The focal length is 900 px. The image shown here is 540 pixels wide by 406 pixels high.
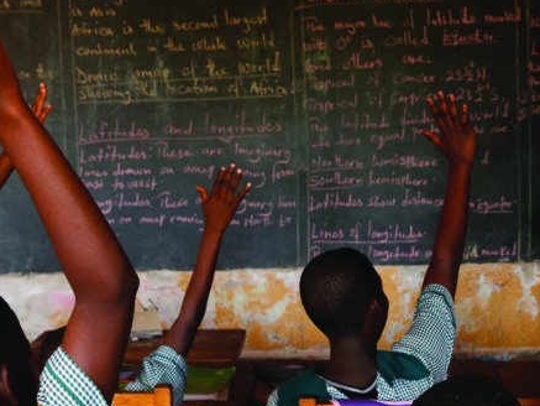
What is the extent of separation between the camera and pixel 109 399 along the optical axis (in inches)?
43.5

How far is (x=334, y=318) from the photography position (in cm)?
197

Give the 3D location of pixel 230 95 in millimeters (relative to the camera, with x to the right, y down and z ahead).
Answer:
(-181, -494, 4236)

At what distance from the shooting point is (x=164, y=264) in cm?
428

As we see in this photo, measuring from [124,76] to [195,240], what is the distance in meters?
0.83

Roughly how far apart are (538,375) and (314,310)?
1379mm

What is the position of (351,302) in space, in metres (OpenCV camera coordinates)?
(0.18, 0.22, 1.95)

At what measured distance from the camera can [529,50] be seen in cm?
411

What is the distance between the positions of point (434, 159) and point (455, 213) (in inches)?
80.7

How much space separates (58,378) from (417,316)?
1.21 metres

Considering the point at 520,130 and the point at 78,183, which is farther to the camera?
the point at 520,130

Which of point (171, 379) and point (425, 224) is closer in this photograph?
point (171, 379)

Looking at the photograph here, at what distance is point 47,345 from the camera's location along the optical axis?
7.94 feet

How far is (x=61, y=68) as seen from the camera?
4270 millimetres

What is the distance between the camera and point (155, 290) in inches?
169

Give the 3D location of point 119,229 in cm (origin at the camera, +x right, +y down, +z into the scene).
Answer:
(-71, 13, 429)

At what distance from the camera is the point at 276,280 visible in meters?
4.29

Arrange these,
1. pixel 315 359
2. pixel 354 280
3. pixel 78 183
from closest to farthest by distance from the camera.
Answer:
pixel 78 183, pixel 354 280, pixel 315 359

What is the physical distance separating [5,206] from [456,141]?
109 inches

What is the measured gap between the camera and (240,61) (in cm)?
423

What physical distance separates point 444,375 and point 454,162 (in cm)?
52

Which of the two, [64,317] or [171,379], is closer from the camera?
[171,379]

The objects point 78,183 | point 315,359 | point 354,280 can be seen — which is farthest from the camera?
point 315,359
